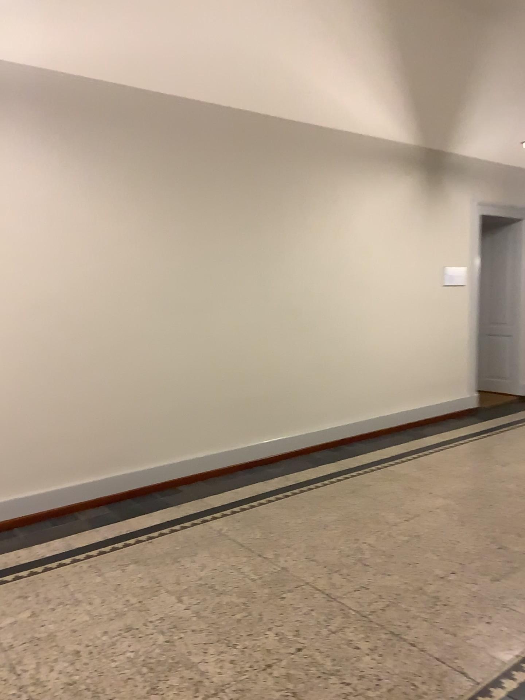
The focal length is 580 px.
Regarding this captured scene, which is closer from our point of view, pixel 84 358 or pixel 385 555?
pixel 385 555

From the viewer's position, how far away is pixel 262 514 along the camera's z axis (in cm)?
398

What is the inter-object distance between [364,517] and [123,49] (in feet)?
12.1

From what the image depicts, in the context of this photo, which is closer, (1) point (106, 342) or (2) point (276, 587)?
(2) point (276, 587)

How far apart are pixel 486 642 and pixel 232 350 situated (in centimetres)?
296

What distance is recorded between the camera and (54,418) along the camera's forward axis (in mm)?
4043

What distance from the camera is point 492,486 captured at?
4.43 m

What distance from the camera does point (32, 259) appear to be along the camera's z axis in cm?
389

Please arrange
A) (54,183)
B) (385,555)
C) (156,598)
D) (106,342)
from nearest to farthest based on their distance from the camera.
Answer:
(156,598)
(385,555)
(54,183)
(106,342)

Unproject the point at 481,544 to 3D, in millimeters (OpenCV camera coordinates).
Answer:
(1309, 1201, 3469)

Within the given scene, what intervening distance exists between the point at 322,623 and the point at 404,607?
0.43 meters

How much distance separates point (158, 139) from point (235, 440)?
8.20 ft

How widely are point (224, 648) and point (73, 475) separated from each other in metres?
2.05

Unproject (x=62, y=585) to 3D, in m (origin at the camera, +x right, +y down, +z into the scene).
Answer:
(-1.04, 1.27, 3.05)

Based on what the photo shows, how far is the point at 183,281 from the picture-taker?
4.62 meters

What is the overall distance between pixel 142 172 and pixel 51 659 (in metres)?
3.21

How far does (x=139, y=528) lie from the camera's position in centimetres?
377

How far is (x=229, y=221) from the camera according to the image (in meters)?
4.86

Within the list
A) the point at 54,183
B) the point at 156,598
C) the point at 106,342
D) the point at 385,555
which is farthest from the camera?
the point at 106,342

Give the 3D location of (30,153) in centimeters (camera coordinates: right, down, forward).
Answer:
(-152, -124, 383)

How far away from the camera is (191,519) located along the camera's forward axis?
12.8 feet

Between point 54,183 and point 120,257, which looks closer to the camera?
point 54,183

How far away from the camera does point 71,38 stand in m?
3.94
